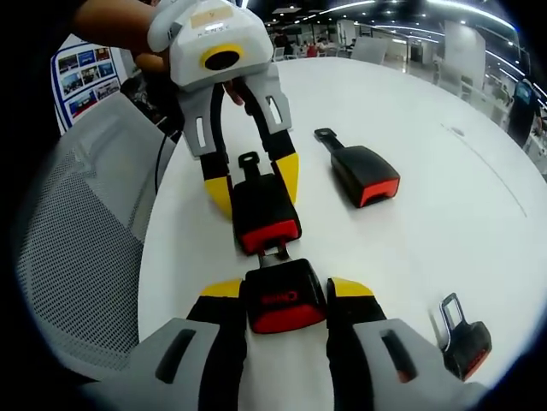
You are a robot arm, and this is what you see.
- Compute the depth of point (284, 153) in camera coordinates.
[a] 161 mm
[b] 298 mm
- [a]
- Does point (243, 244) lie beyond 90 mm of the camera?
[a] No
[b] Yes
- [b]
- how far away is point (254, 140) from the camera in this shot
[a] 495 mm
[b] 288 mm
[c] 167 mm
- [b]
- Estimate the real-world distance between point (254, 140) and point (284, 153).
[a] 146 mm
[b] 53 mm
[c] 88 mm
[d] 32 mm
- [a]
